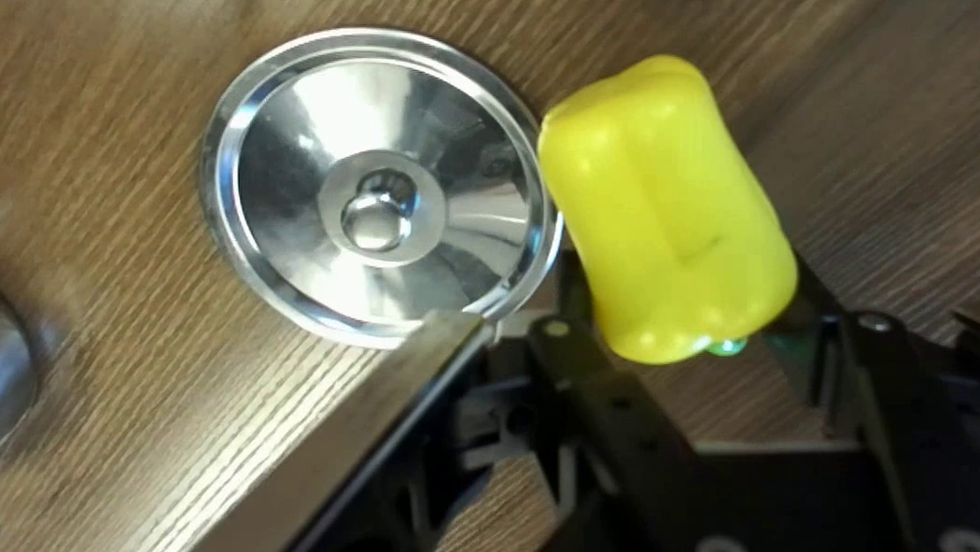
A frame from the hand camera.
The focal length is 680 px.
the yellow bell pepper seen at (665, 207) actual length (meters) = 0.067
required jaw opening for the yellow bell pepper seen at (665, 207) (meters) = 0.043
